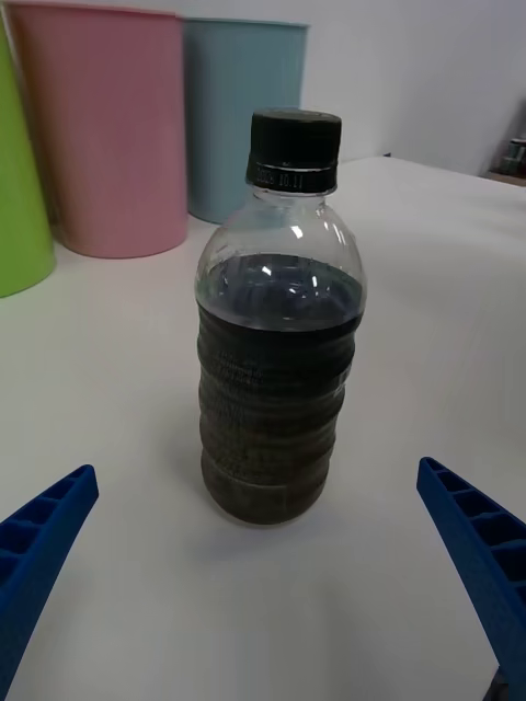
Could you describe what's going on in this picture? A clear plastic bottle holding dark liquid stands on a white table, with its black cap on. Behind it are green, pink and blue bins, and the two blue fingers of a gripper reach in from the left and right edges.
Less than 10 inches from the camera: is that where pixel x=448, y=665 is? Yep.
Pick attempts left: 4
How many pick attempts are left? There are 4 pick attempts left.
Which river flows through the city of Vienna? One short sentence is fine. The Danube flows through Vienna.
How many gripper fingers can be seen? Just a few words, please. Two gripper fingers
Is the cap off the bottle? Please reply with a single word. No
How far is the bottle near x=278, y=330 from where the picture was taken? 5.9 inches.
